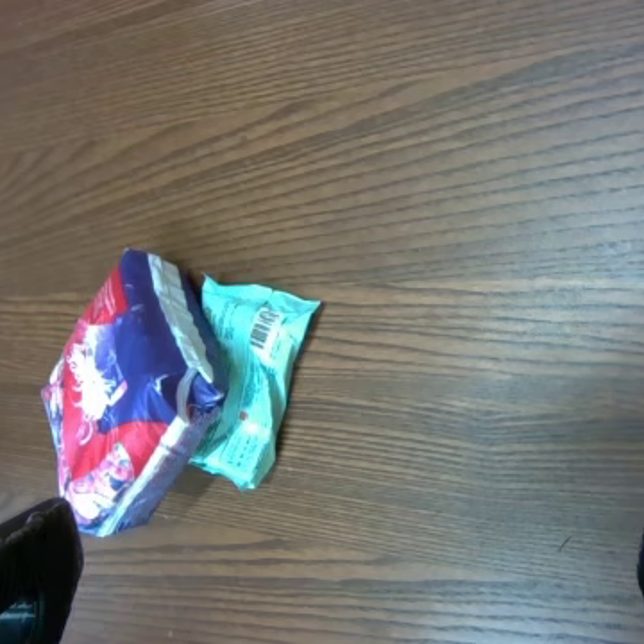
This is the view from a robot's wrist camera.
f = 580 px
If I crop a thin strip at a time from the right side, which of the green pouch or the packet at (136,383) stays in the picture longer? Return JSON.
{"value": "the packet"}
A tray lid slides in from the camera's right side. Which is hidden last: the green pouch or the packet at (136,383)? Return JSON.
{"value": "the packet"}
